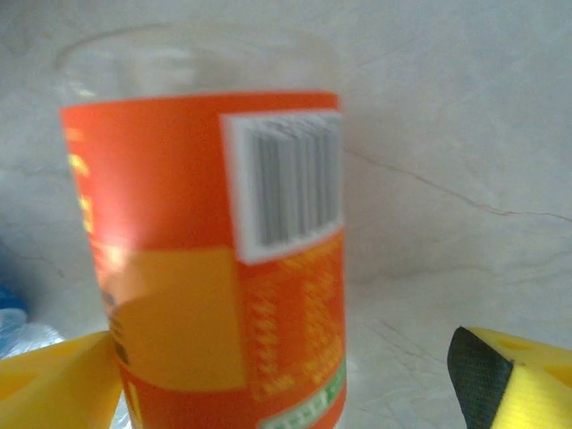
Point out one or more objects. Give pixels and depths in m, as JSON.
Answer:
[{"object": "orange bottle", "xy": [214, 268], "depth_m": 0.066}]

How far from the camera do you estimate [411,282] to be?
113 millimetres

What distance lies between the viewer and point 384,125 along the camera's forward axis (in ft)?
0.35

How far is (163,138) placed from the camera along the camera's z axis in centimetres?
6.0

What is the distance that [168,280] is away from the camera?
65 mm

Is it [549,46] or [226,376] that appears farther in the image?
[549,46]

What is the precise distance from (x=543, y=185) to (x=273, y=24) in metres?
0.09

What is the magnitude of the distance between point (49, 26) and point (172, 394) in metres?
0.13

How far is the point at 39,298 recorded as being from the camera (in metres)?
0.14

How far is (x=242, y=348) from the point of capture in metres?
0.07

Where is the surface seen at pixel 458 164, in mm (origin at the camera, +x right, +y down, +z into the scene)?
(53, -15, 104)

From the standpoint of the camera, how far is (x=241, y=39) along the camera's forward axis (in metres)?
0.11

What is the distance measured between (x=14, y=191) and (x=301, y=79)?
0.12 m

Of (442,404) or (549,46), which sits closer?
(549,46)

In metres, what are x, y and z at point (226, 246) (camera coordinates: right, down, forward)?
(-0.010, 0.006, 0.065)

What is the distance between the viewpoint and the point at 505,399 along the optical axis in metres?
0.07

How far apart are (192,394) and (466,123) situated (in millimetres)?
101

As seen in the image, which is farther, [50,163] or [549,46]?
[50,163]
